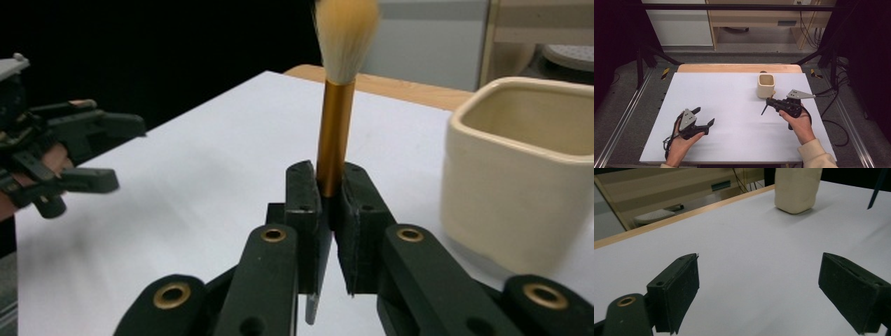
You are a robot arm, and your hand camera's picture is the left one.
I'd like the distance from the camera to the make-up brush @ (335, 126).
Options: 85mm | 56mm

85mm

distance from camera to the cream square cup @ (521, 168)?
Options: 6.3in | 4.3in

6.3in

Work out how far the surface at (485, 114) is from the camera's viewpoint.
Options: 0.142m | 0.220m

0.220m

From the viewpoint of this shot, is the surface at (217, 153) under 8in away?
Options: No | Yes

No

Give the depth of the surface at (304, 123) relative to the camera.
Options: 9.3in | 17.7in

17.7in

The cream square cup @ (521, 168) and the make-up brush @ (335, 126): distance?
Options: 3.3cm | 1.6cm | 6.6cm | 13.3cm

13.3cm

